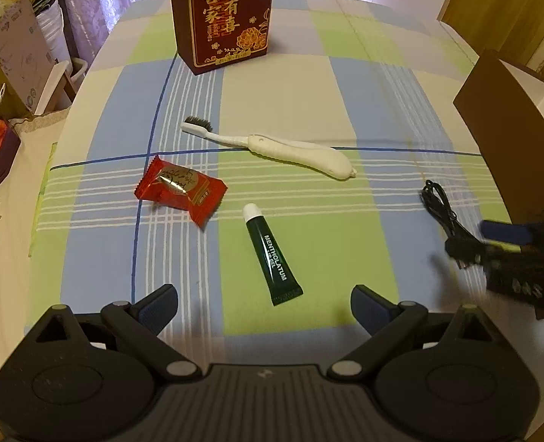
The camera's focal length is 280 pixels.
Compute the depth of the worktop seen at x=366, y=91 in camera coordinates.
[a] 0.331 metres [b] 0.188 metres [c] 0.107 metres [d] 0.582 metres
[a]

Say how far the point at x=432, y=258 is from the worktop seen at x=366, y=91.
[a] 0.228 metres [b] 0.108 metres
[a]

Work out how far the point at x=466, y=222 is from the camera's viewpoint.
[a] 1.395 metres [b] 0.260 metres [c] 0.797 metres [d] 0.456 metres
[b]

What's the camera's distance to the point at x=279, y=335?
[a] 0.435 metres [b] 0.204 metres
[b]

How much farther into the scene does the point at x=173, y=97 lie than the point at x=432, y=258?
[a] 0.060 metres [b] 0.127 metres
[a]

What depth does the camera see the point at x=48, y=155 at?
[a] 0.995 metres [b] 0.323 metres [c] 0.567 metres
[c]

